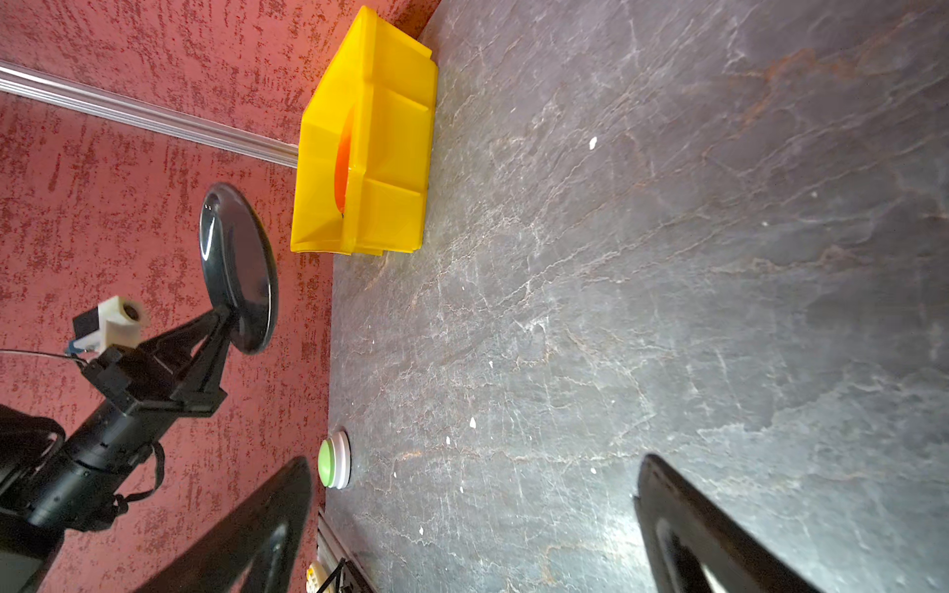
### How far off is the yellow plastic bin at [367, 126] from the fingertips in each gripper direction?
It needs 10.0cm left, 7.2cm up and 31.7cm forward.

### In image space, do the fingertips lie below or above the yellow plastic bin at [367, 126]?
In the frame, the fingertips are below the yellow plastic bin at [367, 126].

